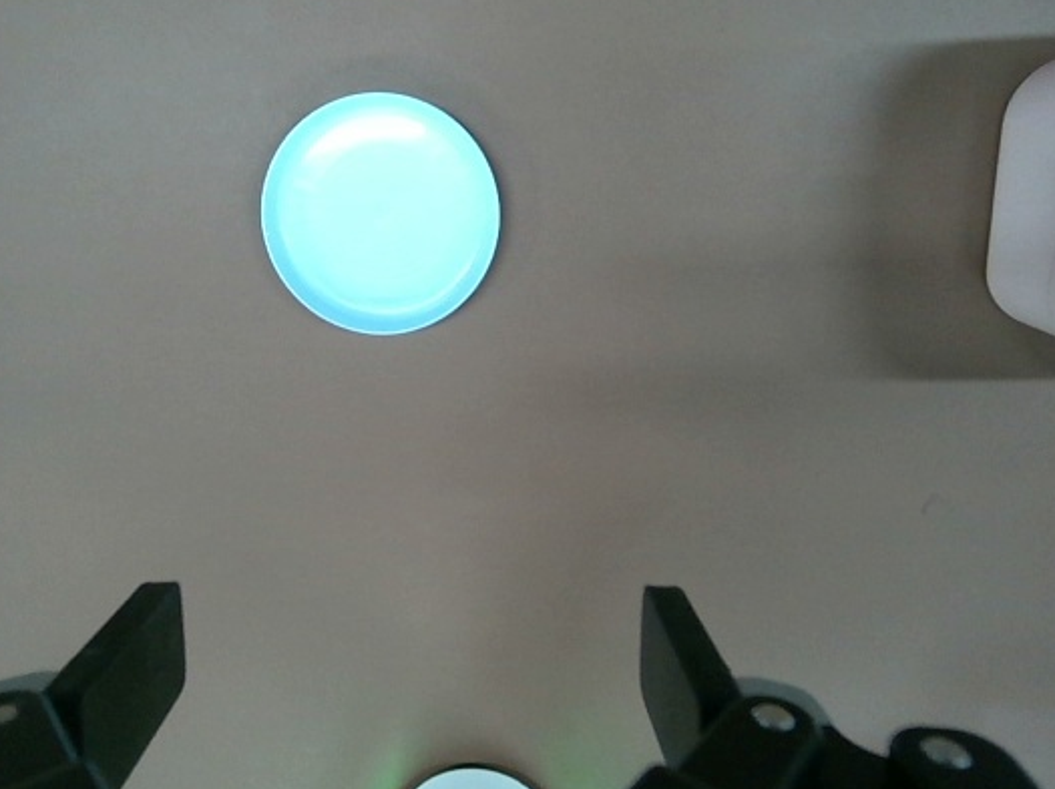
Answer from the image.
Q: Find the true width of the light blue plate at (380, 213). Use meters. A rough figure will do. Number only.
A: 0.19
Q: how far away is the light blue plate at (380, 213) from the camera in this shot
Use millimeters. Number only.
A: 611
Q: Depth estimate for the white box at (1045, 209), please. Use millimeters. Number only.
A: 505
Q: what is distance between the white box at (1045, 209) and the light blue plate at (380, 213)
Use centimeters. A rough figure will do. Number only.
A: 46
